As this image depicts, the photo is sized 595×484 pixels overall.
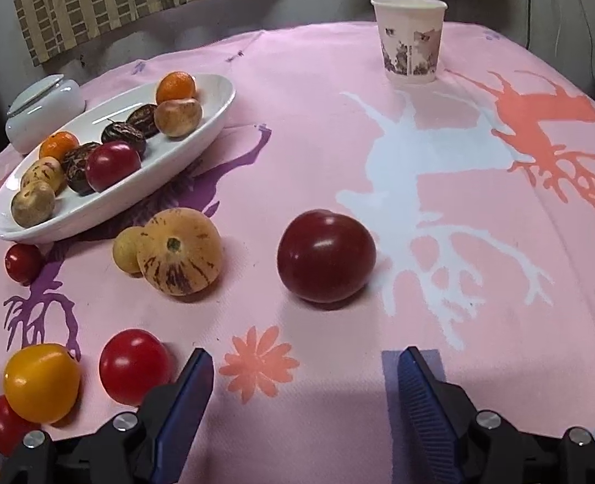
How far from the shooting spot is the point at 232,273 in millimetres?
166

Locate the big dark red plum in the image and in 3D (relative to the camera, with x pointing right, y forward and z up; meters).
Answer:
(327, 257), at (0.011, 0.127, -0.006)

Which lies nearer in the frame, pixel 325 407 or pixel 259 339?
pixel 325 407

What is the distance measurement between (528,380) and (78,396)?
0.20 m

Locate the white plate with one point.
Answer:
[213, 97]

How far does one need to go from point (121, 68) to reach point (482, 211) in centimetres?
66.2

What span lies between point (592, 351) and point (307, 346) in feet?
0.41

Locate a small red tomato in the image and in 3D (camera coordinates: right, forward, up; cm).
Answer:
(133, 364), at (-6.4, 11.3, -4.6)

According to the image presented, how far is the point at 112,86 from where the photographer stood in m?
0.46

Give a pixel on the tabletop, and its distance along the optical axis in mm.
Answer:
(559, 194), 157 mm

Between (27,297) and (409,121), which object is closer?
(27,297)

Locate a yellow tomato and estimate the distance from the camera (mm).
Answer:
(41, 380), 106 mm

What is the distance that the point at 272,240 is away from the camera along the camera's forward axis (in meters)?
0.18

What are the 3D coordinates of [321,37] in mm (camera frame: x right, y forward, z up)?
(33, 428, 299)

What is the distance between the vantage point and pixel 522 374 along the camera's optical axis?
103mm

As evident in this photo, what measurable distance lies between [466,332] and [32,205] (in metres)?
0.29

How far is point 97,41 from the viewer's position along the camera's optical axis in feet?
2.83

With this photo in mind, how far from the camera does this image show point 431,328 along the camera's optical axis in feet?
0.42

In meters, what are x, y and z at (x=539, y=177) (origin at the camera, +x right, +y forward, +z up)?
(0.150, 0.169, 0.043)

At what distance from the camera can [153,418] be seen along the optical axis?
0.242 ft

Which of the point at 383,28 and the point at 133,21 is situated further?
the point at 133,21

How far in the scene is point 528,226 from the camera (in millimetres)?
148
